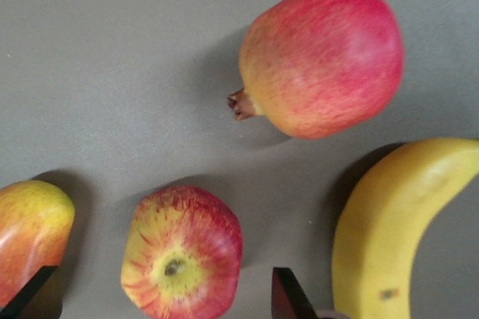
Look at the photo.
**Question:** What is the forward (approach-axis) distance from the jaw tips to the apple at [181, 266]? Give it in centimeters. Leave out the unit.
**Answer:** 1.8

